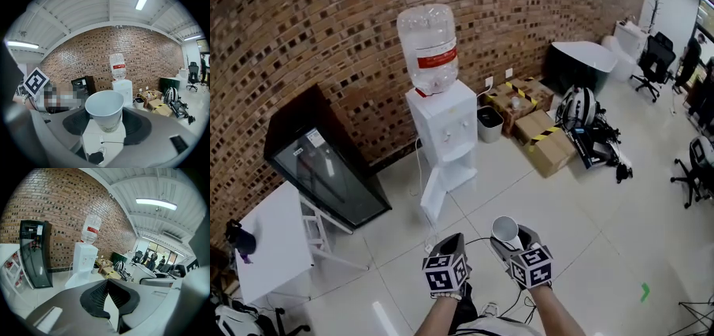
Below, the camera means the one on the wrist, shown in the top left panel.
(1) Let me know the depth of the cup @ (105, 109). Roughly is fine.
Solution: Depth: 10 centimeters.
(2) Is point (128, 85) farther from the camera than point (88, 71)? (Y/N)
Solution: N
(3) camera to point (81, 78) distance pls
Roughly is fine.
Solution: Roughly 87 centimeters.
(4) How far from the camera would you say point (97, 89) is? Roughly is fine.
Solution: Its depth is about 133 centimeters.
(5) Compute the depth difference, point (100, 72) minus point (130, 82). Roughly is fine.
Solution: It's 53 centimeters deeper.
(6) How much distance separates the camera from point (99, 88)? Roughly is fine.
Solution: The depth is 132 centimeters.
